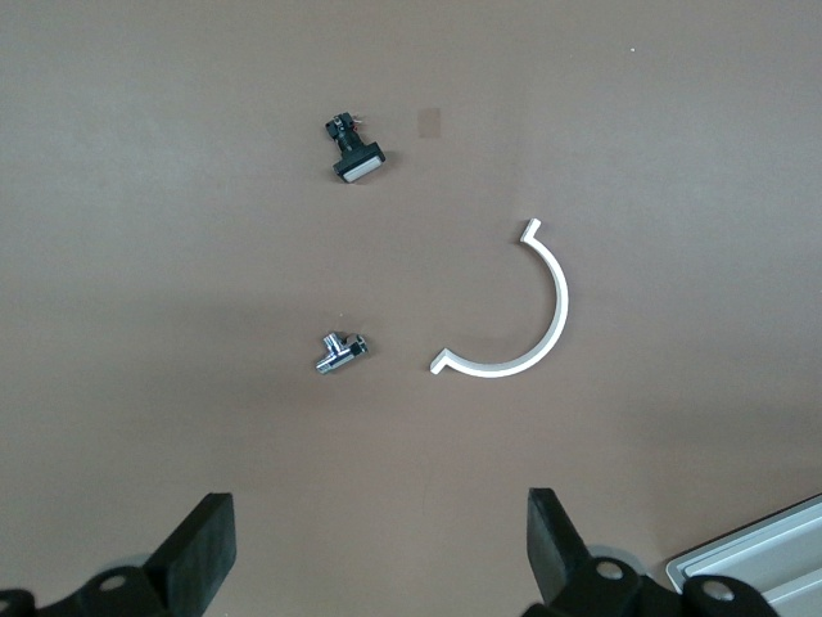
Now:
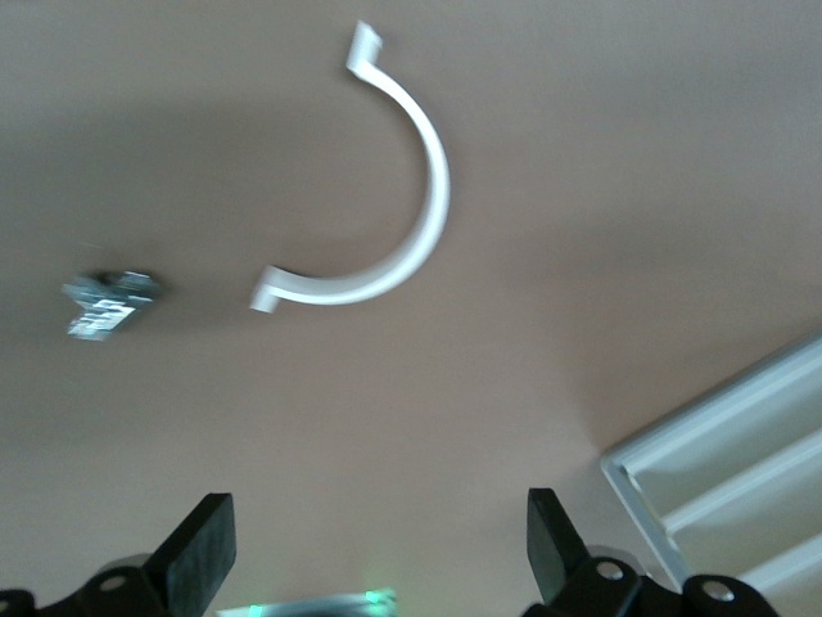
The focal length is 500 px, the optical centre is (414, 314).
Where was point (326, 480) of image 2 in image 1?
[437, 526]
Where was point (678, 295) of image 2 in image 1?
[728, 422]
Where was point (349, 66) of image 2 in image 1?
[522, 239]
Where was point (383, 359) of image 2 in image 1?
[502, 429]
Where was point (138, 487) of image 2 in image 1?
[301, 498]
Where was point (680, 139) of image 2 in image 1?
[723, 309]
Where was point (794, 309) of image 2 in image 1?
out of view
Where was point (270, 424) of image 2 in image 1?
[410, 466]
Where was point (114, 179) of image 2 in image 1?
[371, 279]
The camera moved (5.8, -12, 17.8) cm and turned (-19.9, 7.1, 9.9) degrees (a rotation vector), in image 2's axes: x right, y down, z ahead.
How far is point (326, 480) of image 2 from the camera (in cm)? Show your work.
Same point in image 1: (437, 526)
Lens distortion: small
Without the rotation = (437, 526) rotated by (19.9, -7.1, -9.9) degrees = (394, 340)
Disparity in y = 340 - 480 = -140 px
Pixels from centre = 340 - 314 = 26 px
Depth = (focal length * move down - pixels from centre * move ahead) / disparity = (500 * (-12) - 26 * 17.8) / (-140) = (-6000 - 462.8) / (-140) = -6462.8 / (-140) = 46.2 cm
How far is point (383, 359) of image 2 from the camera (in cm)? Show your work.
Same point in image 1: (502, 429)
Lens distortion: small
Without the rotation = (502, 429) rotated by (19.9, -7.1, -9.9) degrees = (441, 242)
Disparity in y = 242 - 359 = -117 px
Pixels from centre = 242 - 314 = -72 px
Depth = (focal length * move down - pixels from centre * move ahead) / disparity = (500 * (-12) - (-72) * 17.8) / (-117) = (-6000 - (-1281.6)) / (-117) = -4718.4 / (-117) = 40.3 cm
